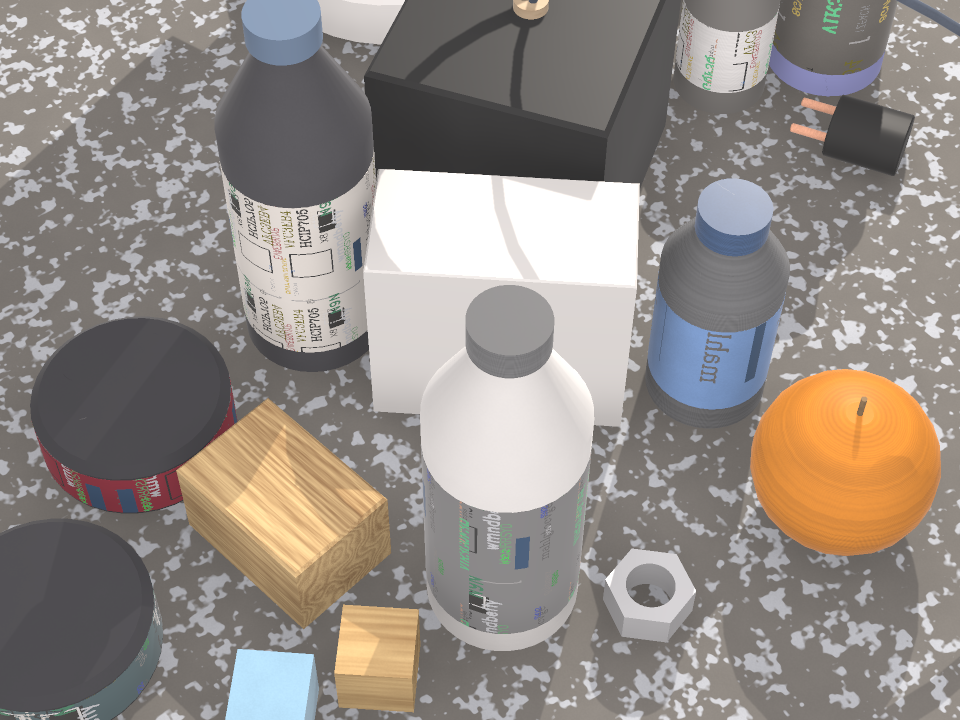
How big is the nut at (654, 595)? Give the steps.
True size ≈ 3.6 cm
Edges: (604, 589), (693, 600)
Size in pixels = sqrt((693 - 604)^2 + (600 - 589)^2) = 90 px
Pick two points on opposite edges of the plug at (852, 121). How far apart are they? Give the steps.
True size ≈ 3.1 cm
Edges: (841, 160), (859, 99)
Size in pixels = sqrt((859 - 841)^2 + (160 - 99)^2) = 64 px
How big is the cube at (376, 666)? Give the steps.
True size ≈ 4.1 cm
Edges: (374, 709), (380, 607)
Size in pixels = sqrt((380 - 374)^2 + (709 - 607)^2) = 102 px
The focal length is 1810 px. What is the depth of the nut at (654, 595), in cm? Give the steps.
Depth = focal length * true size / size in pixels = 1810 * 3.6 / 90 = 72.4 cm
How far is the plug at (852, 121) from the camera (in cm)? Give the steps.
Depth = focal length * true size / size in pixels = 1810 * 3.1 / 64 = 87.7 cm
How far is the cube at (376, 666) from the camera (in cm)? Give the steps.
Depth = focal length * true size / size in pixels = 1810 * 4.1 / 102 = 72.8 cm
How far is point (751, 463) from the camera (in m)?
0.746
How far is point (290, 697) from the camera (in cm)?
68.9
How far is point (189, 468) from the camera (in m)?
0.732
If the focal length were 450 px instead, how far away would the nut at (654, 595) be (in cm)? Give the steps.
Depth = focal length * true size / size in pixels = 450 * 3.6 / 90 = 18.0 cm
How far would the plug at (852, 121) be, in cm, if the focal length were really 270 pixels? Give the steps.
Depth = focal length * true size / size in pixels = 270 * 3.1 / 64 = 13.1 cm
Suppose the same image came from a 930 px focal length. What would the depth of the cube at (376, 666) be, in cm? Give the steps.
Depth = focal length * true size / size in pixels = 930 * 4.1 / 102 = 37.4 cm
